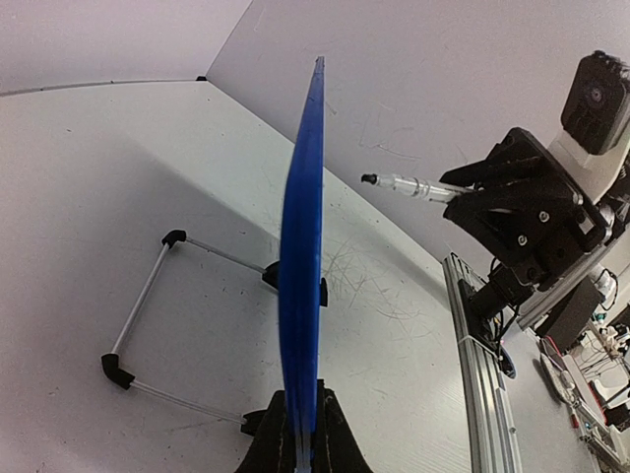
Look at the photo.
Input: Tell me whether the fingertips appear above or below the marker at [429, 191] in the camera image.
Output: below
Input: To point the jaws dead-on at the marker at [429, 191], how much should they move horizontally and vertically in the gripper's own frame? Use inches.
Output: right by 2.3in, up by 1.5in
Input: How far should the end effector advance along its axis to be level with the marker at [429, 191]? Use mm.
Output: 82mm
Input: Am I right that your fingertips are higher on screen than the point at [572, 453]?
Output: yes
